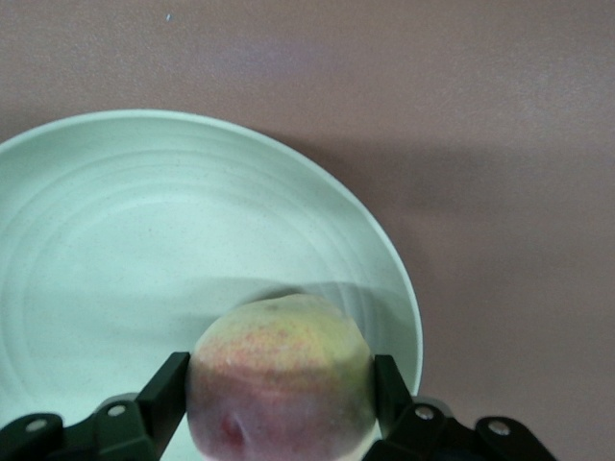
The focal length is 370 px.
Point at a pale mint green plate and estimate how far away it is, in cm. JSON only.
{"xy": [148, 221], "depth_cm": 17.0}
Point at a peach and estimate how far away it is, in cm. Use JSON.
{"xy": [281, 378], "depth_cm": 12.5}
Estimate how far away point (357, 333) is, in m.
0.15
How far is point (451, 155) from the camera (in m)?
0.17
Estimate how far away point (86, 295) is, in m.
0.18
